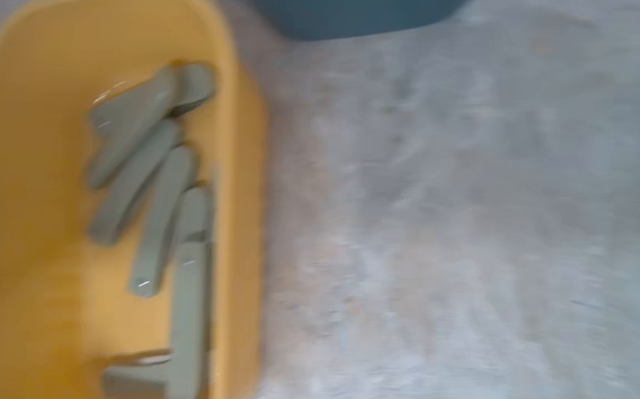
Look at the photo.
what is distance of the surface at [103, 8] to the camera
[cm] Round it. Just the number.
24
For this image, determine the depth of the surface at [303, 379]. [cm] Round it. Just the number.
23
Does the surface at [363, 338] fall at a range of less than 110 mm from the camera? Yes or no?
no
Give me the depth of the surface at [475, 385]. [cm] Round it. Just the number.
20
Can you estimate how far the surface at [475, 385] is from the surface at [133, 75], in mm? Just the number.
303
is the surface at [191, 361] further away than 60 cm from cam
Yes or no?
no
